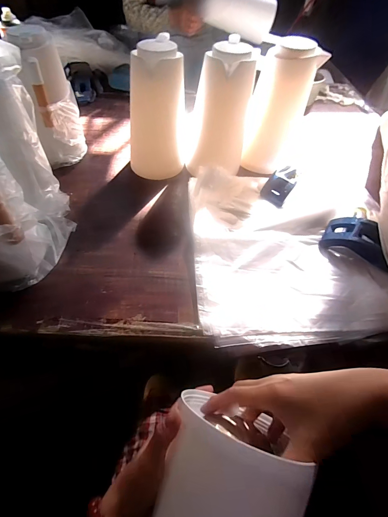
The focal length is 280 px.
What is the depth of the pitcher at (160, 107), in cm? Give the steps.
Opposite edges: (161, 32), (160, 180)
Physical size ≈ 31.5 cm
Size in the image = √((161 - 160)² + (180 - 32)²) = 148 px
Depth = focal length · physical size / size in the image = 280 · 31.5 / 148 = 59.6 cm
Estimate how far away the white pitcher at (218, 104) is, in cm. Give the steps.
Opposite edges: (235, 33), (211, 167)
Physical size ≈ 27.7 cm
Size in the image = √((235 - 211)² + (167 - 33)²) = 136 px
Depth = focal length · physical size / size in the image = 280 · 27.7 / 136 = 57.0 cm
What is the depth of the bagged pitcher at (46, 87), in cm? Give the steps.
Opposite edges: (23, 22), (72, 165)
Physical size ≈ 32.7 cm
Size in the image = √((72 - 23)² + (165 - 22)²) = 151 px
Depth = focal length · physical size / size in the image = 280 · 32.7 / 151 = 60.6 cm
